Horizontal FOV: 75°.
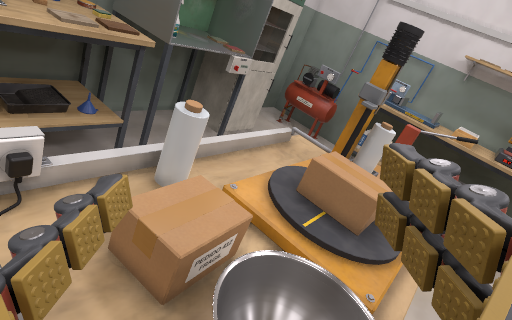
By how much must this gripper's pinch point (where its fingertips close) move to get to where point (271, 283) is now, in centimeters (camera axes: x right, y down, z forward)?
(2.8, 19.7, 40.3)

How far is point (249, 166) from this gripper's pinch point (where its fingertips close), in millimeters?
910

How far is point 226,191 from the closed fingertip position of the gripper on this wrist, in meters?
0.682

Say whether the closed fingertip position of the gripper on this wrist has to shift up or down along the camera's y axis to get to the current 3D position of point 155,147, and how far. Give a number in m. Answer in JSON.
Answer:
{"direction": "up", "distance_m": 0.047}

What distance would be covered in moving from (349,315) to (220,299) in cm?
21.3

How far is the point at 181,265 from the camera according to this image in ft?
1.651

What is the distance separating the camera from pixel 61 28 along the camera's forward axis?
1.622m

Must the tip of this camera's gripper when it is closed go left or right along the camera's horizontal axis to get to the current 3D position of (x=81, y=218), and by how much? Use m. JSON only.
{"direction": "left", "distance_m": 0.066}

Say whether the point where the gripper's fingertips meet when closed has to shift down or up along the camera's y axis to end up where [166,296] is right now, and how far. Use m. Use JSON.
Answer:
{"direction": "down", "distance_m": 0.200}

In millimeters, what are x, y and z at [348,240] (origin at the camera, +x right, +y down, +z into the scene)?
(222, 193, 800)

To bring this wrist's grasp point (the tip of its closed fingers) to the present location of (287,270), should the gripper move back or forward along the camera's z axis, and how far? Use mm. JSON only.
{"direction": "forward", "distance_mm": 402}

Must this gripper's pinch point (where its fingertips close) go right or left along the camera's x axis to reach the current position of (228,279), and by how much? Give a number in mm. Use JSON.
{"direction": "left", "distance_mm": 40}

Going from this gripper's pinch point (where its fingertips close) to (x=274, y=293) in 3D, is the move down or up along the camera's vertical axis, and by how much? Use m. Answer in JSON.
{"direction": "down", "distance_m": 0.215}

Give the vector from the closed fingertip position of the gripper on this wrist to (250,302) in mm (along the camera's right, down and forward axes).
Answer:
(-8, 222, 386)

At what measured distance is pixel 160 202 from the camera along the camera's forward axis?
1.895ft

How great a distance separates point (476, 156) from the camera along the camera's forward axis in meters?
3.055

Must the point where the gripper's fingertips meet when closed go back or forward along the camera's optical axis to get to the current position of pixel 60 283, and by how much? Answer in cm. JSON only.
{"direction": "back", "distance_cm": 5.5}

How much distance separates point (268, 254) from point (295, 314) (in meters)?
0.121

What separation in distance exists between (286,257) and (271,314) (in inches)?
4.00

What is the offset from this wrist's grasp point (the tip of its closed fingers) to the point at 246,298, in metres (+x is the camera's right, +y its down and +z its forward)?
(-0.015, 0.213, 0.382)
